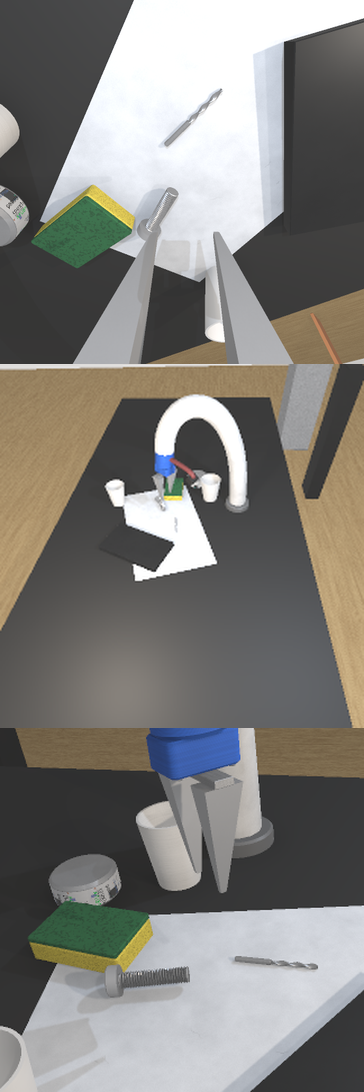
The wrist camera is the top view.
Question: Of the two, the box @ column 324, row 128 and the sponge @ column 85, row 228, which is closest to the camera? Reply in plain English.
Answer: The box sits closer.

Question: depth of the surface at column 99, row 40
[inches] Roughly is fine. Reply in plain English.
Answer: Approximately 7 in.

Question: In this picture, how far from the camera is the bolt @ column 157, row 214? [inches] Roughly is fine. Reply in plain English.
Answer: The depth is 10 in.

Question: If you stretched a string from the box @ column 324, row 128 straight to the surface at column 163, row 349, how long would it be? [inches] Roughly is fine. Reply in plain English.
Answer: Estimated: 24 in.

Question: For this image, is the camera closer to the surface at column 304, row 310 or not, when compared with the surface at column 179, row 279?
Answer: No

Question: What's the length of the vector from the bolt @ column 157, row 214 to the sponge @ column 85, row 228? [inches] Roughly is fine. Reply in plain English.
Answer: It comes to 4 in.

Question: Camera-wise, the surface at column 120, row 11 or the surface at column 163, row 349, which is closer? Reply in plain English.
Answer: The surface at column 120, row 11 is closer.

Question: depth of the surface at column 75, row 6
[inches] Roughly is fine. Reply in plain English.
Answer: Close to 7 in.

